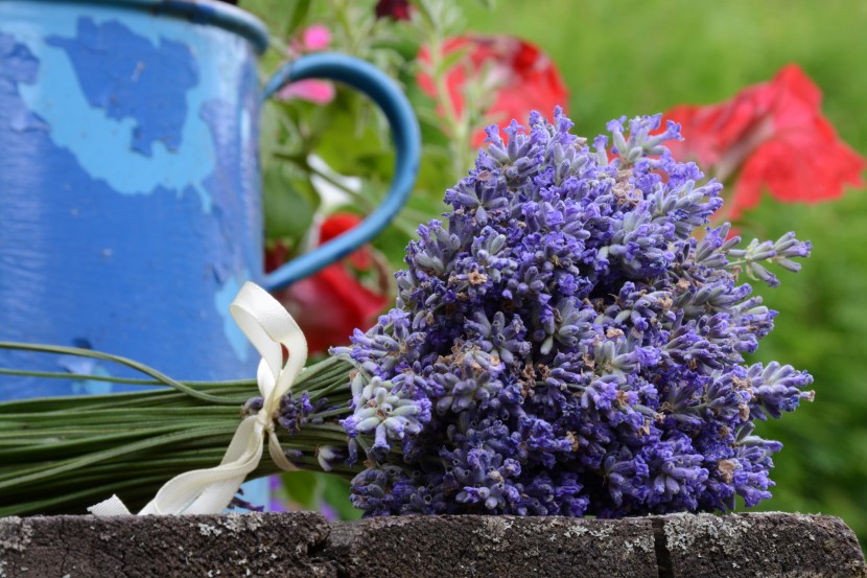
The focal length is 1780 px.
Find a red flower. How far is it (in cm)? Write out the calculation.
Pixel: (770, 142)
Edge pixels: (665, 117), (864, 163)
Size in the image = sqrt((864 - 665)^2 + (163 - 117)^2) = 204 px
Real size: about 7.8 cm
Distance = focal length * real size / size in the image = 1780 * 7.8 / 204 = 68.1 cm
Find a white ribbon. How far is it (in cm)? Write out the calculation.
Pixel: (253, 429)
Edge pixels: (184, 512), (290, 316)
Size in the image = sqrt((290 - 184)^2 + (512 - 316)^2) = 223 px
Real size: about 5.4 cm
Distance = focal length * real size / size in the image = 1780 * 5.4 / 223 = 43.1 cm
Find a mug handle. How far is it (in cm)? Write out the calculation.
Pixel: (402, 158)
Edge pixels: (340, 258), (365, 62)
Size in the image = sqrt((365 - 340)^2 + (258 - 62)^2) = 198 px
Real size: about 6.6 cm
Distance = focal length * real size / size in the image = 1780 * 6.6 / 198 = 59.3 cm
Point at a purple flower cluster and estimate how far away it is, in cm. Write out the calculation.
Pixel: (572, 340)
Edge pixels: (351, 448), (790, 235)
Size in the image = sqrt((790 - 351)^2 + (448 - 235)^2) = 488 px
Real size: about 11.2 cm
Distance = focal length * real size / size in the image = 1780 * 11.2 / 488 = 40.9 cm
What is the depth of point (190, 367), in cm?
51.1
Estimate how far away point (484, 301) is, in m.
0.41
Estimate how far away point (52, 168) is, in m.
0.51
